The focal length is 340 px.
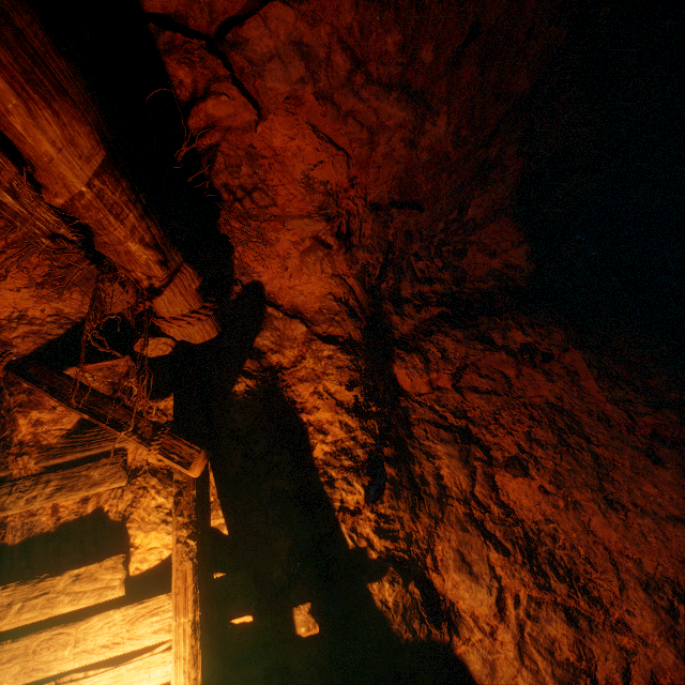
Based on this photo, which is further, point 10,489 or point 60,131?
point 10,489

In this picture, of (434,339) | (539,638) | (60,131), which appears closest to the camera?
(60,131)

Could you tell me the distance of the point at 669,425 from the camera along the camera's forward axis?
286 cm

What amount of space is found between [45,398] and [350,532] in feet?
8.68

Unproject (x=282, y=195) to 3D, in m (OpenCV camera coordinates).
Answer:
(-0.45, -1.10, 2.57)

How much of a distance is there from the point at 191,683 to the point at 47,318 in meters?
2.67

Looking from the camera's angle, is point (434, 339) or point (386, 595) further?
point (434, 339)

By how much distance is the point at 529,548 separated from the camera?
2.68m

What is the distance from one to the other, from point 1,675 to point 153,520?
3.47ft

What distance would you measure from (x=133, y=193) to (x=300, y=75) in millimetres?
1250

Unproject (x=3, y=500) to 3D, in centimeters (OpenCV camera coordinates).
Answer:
(-250, 116, 253)

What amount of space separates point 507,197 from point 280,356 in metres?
2.70

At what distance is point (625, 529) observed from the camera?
104 inches

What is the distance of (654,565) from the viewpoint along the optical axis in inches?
98.0

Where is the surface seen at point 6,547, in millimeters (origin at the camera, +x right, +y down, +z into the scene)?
(-2443, 1493, 2494)

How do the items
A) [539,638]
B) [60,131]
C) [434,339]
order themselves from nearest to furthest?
[60,131] < [539,638] < [434,339]

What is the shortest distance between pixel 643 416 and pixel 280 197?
3520 millimetres

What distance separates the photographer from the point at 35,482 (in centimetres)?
259

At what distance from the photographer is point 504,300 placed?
3475 millimetres

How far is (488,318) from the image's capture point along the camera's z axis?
3457mm

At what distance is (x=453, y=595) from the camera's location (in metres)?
2.59

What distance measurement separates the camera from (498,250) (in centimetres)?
353
